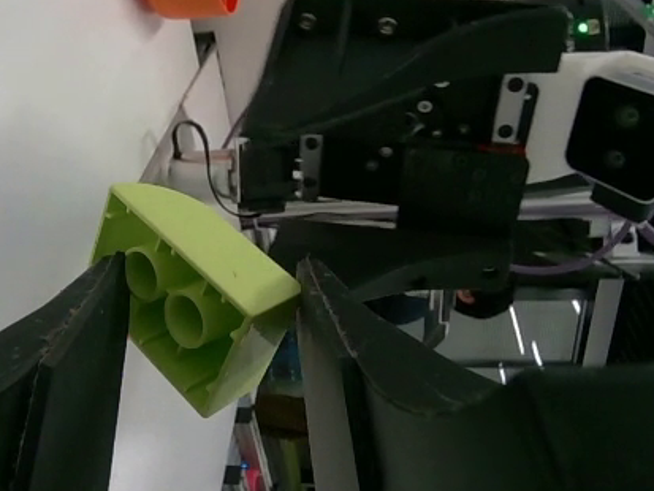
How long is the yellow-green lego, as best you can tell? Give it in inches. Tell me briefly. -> In real life, the yellow-green lego is about 2.0 inches long.
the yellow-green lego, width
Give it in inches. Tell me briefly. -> The real-world width of the yellow-green lego is close to 1.4 inches.
